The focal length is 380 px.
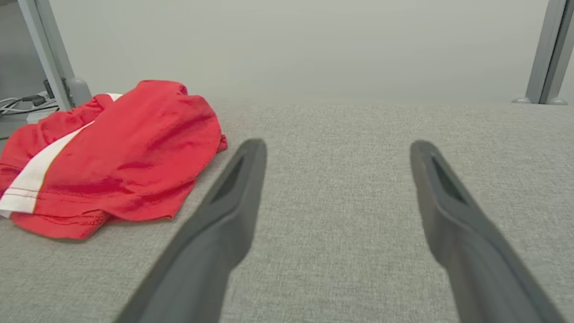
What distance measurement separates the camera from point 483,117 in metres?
0.371

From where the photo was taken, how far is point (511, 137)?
328 mm

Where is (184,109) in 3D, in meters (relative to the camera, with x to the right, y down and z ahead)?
(-0.084, -0.044, 0.329)

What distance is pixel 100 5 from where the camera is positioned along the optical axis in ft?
2.570

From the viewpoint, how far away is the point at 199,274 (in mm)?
72

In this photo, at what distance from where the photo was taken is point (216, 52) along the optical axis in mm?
776

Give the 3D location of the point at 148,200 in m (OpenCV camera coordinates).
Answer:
(-0.101, 0.028, 0.300)

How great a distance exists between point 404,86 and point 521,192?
478 millimetres

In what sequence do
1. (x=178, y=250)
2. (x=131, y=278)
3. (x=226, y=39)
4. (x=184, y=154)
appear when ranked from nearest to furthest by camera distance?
(x=178, y=250), (x=131, y=278), (x=184, y=154), (x=226, y=39)

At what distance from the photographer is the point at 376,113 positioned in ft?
1.311

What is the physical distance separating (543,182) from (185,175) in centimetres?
28.2

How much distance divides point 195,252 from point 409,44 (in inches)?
26.37

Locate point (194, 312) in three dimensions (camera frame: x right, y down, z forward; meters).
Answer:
(-0.015, 0.025, 0.069)

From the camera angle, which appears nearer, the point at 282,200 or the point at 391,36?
the point at 282,200

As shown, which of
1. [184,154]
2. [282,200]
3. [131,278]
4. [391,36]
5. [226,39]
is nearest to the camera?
[131,278]

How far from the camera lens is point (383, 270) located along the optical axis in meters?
0.229

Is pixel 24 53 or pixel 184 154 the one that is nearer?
pixel 184 154

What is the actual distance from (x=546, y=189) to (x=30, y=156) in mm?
413

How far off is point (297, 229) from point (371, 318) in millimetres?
81

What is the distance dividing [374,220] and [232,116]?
0.740 ft

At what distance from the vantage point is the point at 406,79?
0.698 m

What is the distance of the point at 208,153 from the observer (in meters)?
0.332

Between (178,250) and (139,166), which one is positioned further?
(139,166)
